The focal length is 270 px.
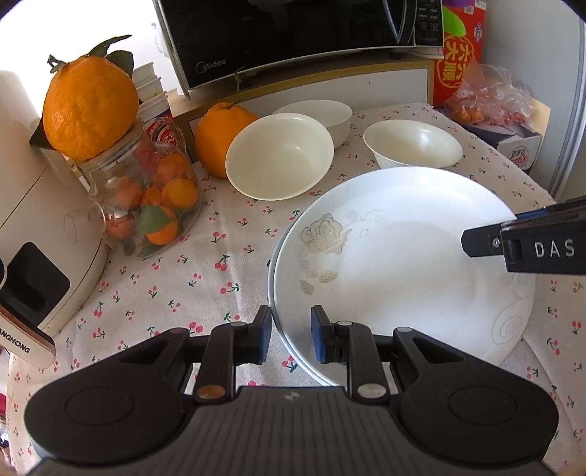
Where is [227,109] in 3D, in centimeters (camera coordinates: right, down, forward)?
(-7.4, -16.4, 28.7)

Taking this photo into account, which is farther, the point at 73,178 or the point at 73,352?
the point at 73,178

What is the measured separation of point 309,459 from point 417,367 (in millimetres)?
42

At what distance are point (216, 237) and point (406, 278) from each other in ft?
0.597

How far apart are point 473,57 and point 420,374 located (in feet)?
2.730

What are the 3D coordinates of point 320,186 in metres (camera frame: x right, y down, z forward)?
(0.034, -0.069, 0.298)

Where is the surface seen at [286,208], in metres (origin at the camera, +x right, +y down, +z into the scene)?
(-0.004, -0.042, 0.283)

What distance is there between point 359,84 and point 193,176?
1.076ft

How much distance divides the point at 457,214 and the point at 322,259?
10.5cm

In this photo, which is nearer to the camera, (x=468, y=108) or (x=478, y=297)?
(x=478, y=297)

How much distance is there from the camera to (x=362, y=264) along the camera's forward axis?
0.181m

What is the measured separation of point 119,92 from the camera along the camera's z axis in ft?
0.539

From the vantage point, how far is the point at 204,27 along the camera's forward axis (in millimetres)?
244

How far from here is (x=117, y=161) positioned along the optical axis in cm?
20.9

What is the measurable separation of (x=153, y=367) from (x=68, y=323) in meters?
0.276

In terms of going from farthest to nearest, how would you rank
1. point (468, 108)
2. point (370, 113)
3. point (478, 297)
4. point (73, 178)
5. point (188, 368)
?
point (468, 108)
point (370, 113)
point (73, 178)
point (478, 297)
point (188, 368)

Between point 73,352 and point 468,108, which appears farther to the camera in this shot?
point 468,108

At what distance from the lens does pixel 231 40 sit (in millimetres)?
269

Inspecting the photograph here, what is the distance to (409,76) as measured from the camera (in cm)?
40.9

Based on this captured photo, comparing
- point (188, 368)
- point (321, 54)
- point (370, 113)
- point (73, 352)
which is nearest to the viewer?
point (188, 368)

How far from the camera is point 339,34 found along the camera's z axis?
301 mm

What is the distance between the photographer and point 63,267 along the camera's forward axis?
0.681 ft

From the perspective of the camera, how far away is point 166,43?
0.251m
